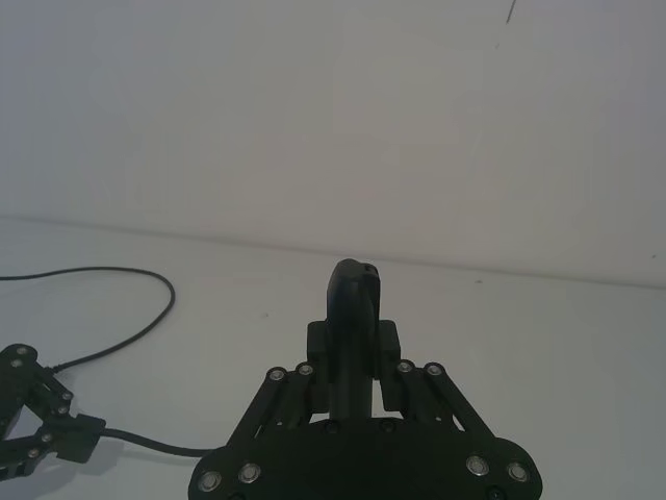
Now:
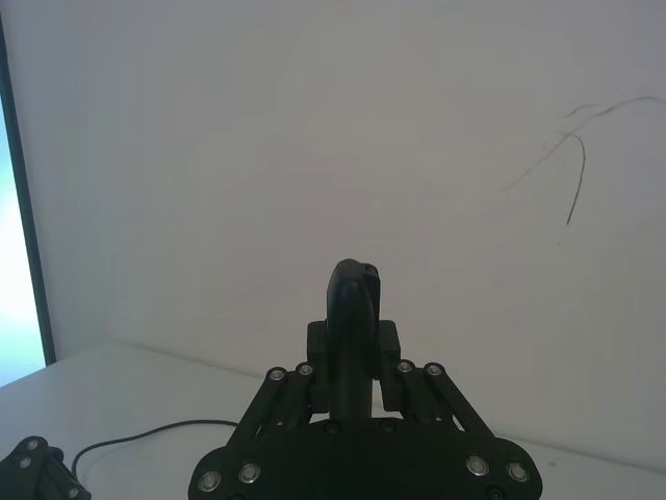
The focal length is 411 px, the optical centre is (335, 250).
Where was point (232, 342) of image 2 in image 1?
[142, 196]
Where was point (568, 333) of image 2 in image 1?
[505, 148]
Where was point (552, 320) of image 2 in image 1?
[489, 134]
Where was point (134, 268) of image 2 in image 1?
[3, 114]
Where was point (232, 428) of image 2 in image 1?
[148, 274]
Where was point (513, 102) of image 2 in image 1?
out of view
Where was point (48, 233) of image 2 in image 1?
out of view
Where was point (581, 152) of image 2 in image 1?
out of view
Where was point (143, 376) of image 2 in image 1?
[34, 237]
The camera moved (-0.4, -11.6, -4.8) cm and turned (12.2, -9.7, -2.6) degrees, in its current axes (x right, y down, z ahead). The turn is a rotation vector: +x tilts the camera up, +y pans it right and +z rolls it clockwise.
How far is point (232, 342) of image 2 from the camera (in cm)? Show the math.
Same point in image 1: (142, 196)
Lens distortion: small
With the camera's turn undone = (142, 196) rotated by (-12.2, 9.7, 2.6) degrees = (223, 278)
Disparity in y = 278 - 342 = -64 px
Pixels from centre = 278 - 250 = 28 px
Depth = (focal length * move down - pixels from centre * move ahead) / disparity = (411 * (-11.6) - 28 * (-4.8)) / (-64) = (-4767.6 - (-134.4)) / (-64) = -4633.2 / (-64) = 72.4 cm
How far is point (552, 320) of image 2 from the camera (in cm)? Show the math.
Same point in image 1: (489, 134)
Lens distortion: small
With the camera's turn undone = (489, 134) rotated by (-12.2, 9.7, 2.6) degrees = (571, 228)
Disparity in y = 228 - 320 = -92 px
Pixels from centre = 228 - 250 = -22 px
Depth = (focal length * move down - pixels from centre * move ahead) / disparity = (411 * (-11.6) - (-22) * (-4.8)) / (-92) = (-4767.6 - 105.6) / (-92) = -4873.2 / (-92) = 53.0 cm
